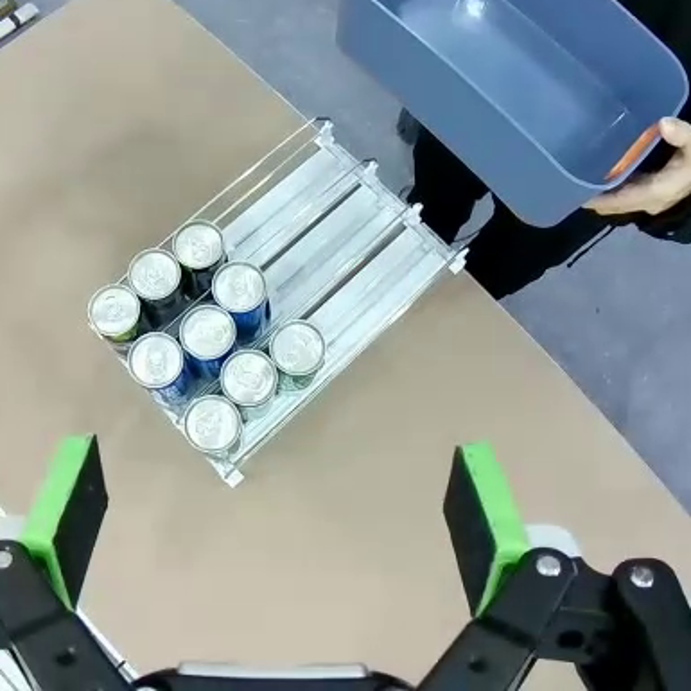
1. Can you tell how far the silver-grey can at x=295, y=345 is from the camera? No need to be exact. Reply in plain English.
It's roughly 59 cm from the lens.
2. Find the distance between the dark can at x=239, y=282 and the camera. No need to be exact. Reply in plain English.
Roughly 61 cm from the viewpoint.
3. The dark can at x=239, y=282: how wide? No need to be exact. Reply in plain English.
Best guess: 4 cm.
